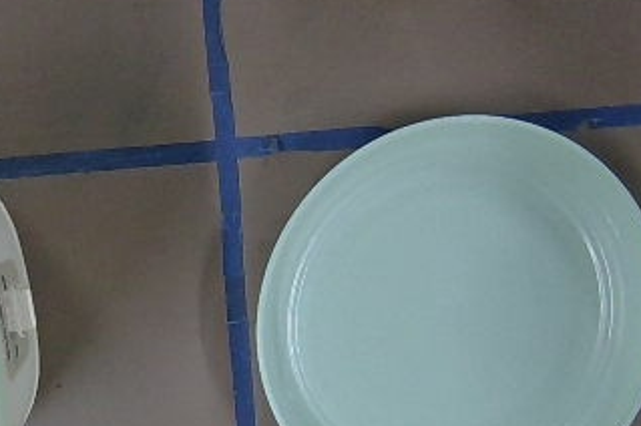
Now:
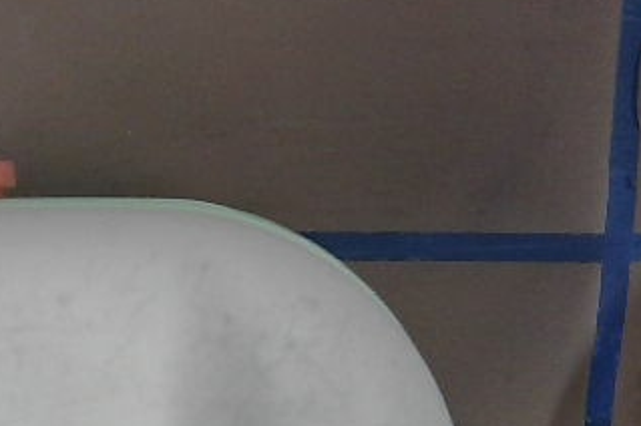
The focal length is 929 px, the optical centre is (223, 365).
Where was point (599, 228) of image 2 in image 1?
[211, 136]
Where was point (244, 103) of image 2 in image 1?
out of view
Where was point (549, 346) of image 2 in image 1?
[189, 227]
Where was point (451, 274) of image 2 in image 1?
[107, 179]
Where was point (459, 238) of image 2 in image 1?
[109, 152]
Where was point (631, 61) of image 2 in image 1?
[213, 11]
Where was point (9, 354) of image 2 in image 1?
out of view
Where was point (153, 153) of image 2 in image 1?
out of view
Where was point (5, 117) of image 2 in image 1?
out of view
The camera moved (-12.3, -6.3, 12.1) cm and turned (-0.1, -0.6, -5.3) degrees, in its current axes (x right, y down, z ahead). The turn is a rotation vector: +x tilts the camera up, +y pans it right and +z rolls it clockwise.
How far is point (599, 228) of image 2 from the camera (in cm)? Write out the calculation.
In image 1: (211, 136)
Lens distortion: small
Without the rotation = (211, 136) rotated by (0.1, 0.6, 5.3) degrees = (242, 135)
Parallax in x = 242 - 599 = -357 px
Pixels from centre = 242 - 223 = 19 px
Depth = (focal length * move right - pixels from centre * move ahead) / parallax = (929 * (-12.3) - 19 * 12.1) / (-357) = (-11426.7 - 229.9) / (-357) = -11656.6 / (-357) = 32.7 cm
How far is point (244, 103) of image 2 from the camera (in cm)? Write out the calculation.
In image 1: out of view, so can't triangulate
Depth: about 31.7 cm
